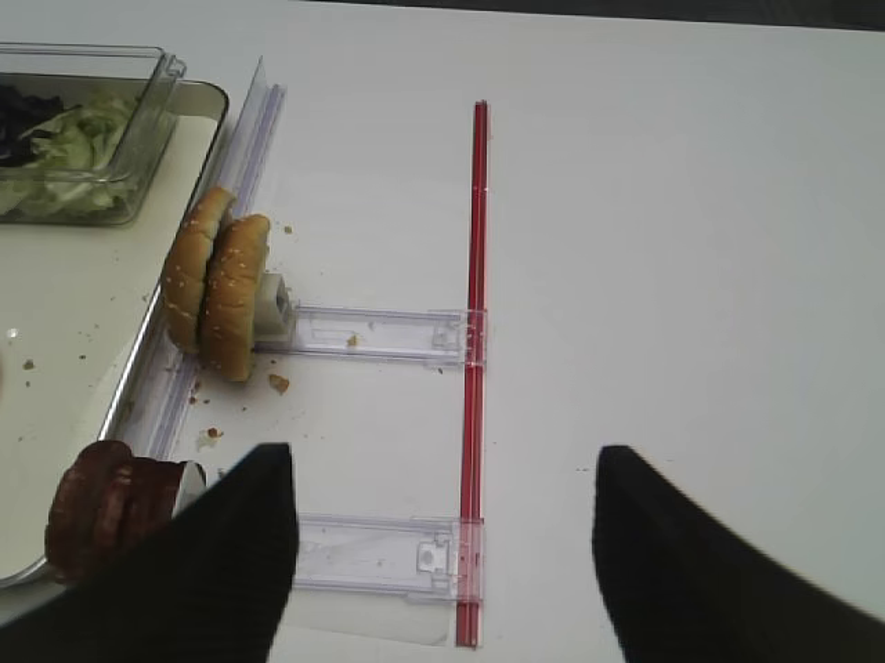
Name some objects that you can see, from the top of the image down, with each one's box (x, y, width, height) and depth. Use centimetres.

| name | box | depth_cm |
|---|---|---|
| clear plastic container | [0, 43, 185, 182] | 44.9 |
| metal tray | [0, 81, 228, 509] | 40.4 |
| green lettuce | [0, 93, 137, 125] | 46.2 |
| red strip | [456, 101, 34, 547] | 31.4 |
| brown round bun | [160, 186, 74, 168] | 32.7 |
| brown round bun | [199, 214, 71, 167] | 33.5 |
| bread crumb | [268, 373, 22, 22] | 38.3 |

